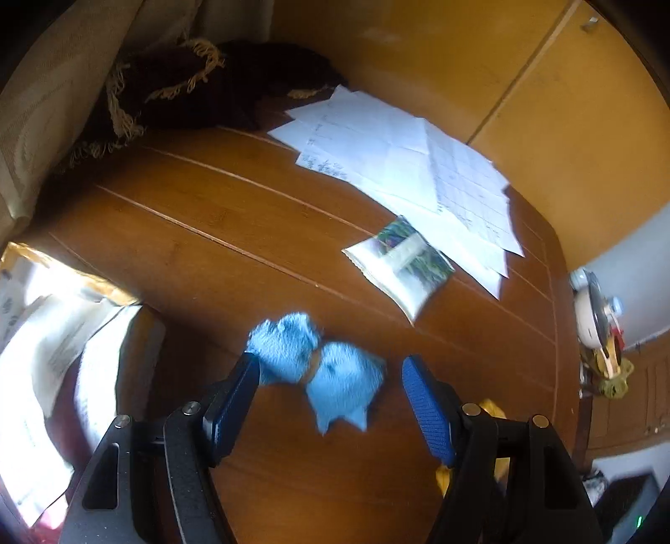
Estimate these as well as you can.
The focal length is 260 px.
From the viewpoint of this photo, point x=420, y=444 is 14.7 centimeters away.
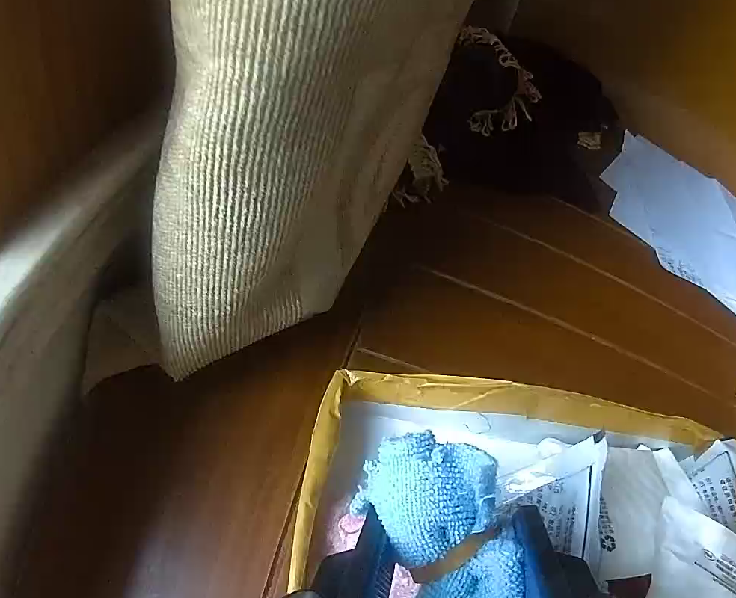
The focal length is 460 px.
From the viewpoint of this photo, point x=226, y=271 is 13.6 centimeters away.
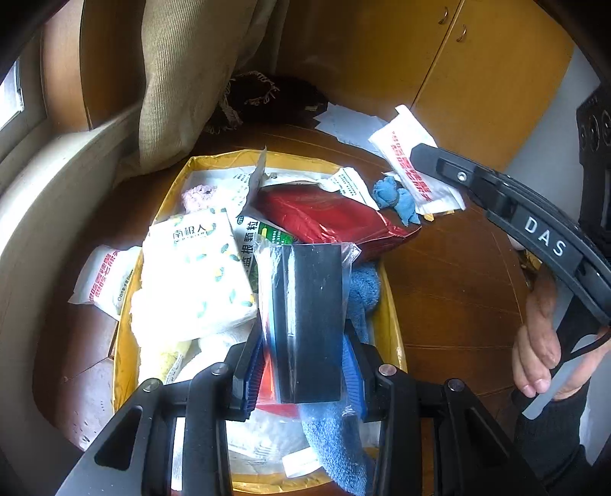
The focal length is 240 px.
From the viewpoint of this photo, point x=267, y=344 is 10.7 centimeters away.
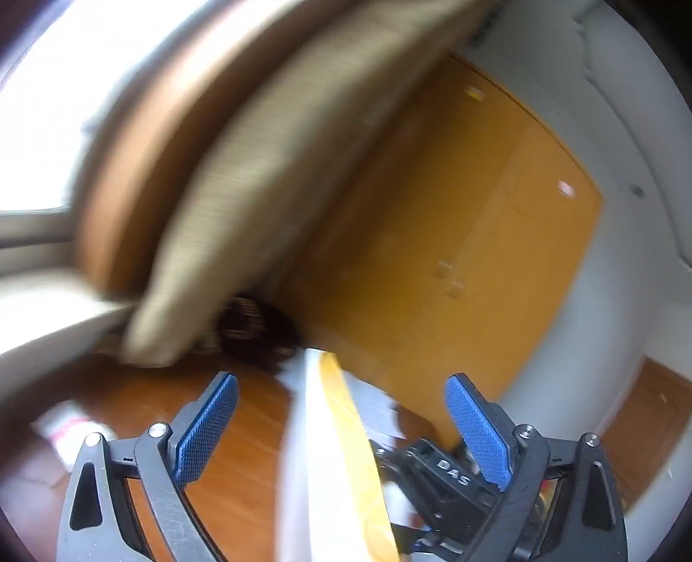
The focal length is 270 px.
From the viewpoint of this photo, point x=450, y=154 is 65.2 centimeters away.
